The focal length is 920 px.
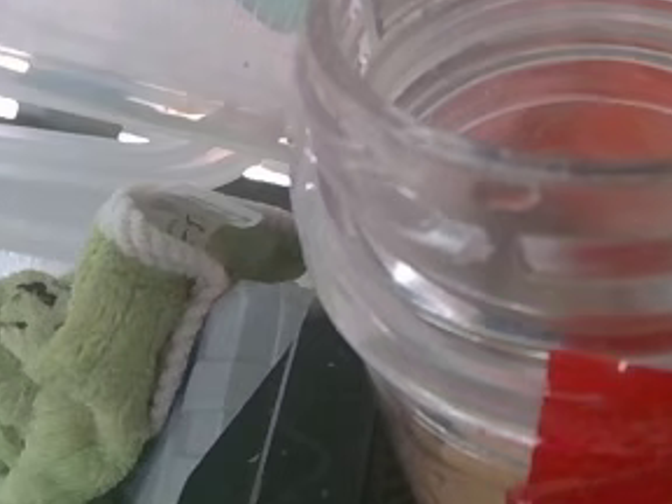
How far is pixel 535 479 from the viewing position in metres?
0.060

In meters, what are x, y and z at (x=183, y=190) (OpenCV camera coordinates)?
(-0.043, -0.018, 0.271)

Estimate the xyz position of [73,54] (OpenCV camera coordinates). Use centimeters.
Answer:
(-6.8, -5.2, 25.0)

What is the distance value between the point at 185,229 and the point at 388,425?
0.207 meters

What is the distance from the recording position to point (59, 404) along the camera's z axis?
0.282 m

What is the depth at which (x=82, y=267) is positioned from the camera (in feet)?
0.866

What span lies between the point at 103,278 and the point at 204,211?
0.107 feet

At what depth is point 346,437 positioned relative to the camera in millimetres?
64

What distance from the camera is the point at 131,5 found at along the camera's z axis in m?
0.237

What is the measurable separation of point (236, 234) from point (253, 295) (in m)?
0.020

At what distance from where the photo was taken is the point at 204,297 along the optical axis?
27.9cm

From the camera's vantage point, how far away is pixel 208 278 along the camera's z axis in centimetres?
27.7

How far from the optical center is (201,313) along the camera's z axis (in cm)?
28.1

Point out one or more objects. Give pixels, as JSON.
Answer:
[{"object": "juice bottle", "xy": [617, 208]}]
